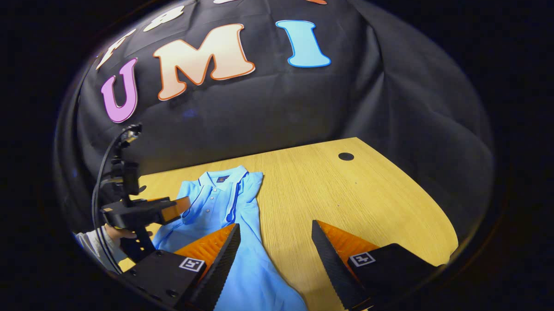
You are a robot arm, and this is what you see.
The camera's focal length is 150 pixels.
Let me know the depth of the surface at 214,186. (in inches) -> 15.7 in
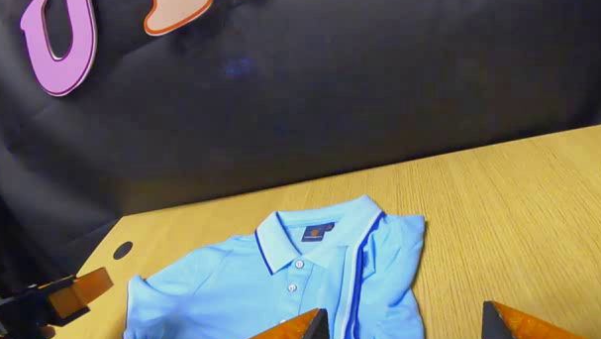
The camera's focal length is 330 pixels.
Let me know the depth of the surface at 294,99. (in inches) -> 17.1 in
